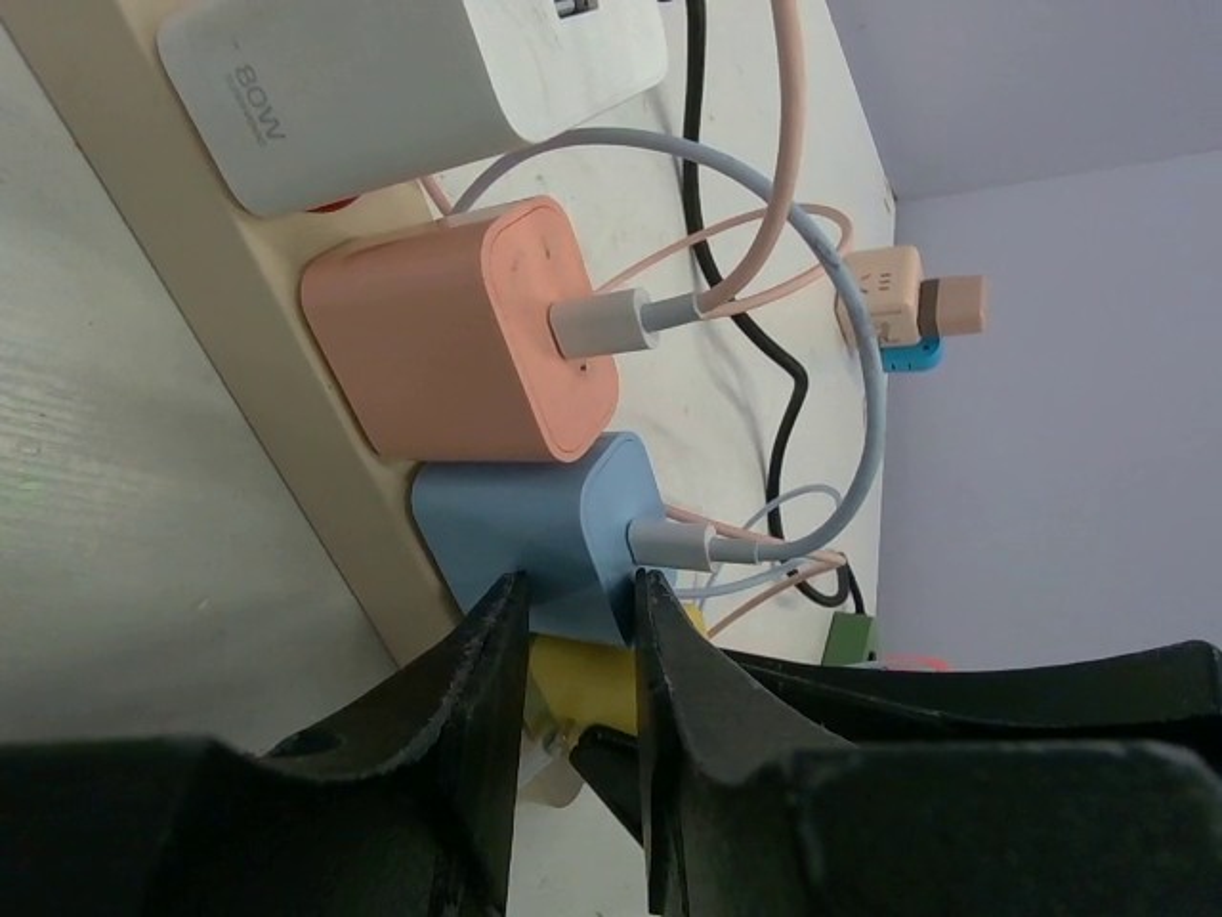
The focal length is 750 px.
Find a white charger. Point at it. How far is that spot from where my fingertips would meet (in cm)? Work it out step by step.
Where the fingertips would meet: at (581, 588), depth ≈ 14.8 cm
White charger: at (384, 86), depth ≈ 9.6 cm
Forward = object depth - fingertip depth = 9.6 - 14.8 = -5.2 cm
Right of the fingertips ≈ -2.3 cm
Down from the fingertips ≈ -7.4 cm
Distance = √(forward² + right² + down²) = √((-5.2)² + (-2.3)² + (-7.4)²) = 9.3 cm
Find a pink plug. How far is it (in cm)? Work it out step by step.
Position in the image: (461, 325)
Edge pixels: (430, 226), (489, 459)
Size in the image = √((489 - 430)² + (459 - 226)²) = 240 px
Actual size ≈ 4.0 cm
Depth = focal length × actual size / size in the image = 750 × 4.0 / 240 = 12.5 cm
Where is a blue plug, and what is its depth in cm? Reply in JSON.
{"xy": [518, 526], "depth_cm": 13.7}
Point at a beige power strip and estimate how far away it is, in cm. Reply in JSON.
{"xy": [212, 287], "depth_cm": 13.3}
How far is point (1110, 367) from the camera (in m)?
0.712
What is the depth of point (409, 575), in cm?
16.1
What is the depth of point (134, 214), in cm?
13.0
